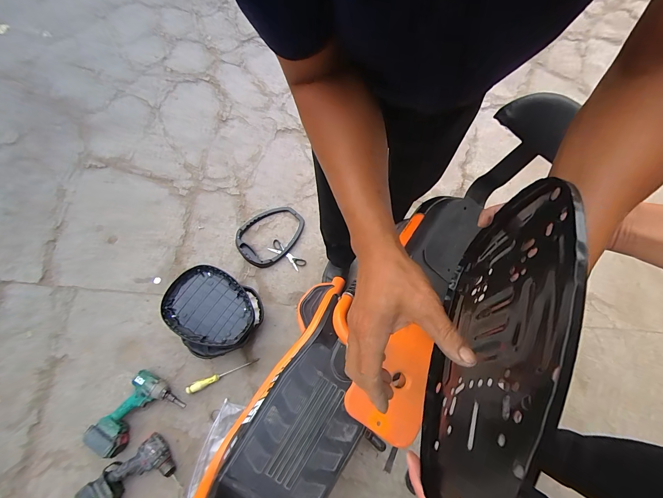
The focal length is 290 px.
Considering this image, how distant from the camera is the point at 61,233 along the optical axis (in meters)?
1.13

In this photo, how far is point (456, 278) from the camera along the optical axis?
1.367 feet

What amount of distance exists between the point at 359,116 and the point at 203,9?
6.450ft

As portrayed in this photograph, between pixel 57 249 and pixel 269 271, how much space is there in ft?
2.68

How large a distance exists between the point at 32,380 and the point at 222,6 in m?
2.00

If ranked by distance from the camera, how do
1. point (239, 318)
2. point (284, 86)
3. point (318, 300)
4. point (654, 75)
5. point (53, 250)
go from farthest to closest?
point (284, 86), point (53, 250), point (239, 318), point (318, 300), point (654, 75)

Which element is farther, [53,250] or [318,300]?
[53,250]

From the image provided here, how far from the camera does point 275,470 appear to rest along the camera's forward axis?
2.299 feet

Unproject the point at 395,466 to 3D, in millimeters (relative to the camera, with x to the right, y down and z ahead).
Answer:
(211, 714, 960)

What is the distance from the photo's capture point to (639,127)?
0.842ft

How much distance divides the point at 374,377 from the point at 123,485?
1.07 meters

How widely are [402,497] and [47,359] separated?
1.29m

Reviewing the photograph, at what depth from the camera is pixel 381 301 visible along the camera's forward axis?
0.27m

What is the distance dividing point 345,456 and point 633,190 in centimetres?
77.4

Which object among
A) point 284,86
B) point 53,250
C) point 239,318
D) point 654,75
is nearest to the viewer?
point 654,75

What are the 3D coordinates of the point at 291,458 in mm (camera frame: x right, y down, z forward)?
(-98, 509, 711)

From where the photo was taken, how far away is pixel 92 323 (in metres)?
1.06

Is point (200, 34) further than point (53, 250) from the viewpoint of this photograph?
Yes

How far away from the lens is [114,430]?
35.28 inches

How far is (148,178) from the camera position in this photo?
4.201 ft

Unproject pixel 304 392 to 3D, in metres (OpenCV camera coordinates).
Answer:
(-0.069, 0.368, 0.750)

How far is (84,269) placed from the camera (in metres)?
1.09

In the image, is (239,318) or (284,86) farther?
(284,86)
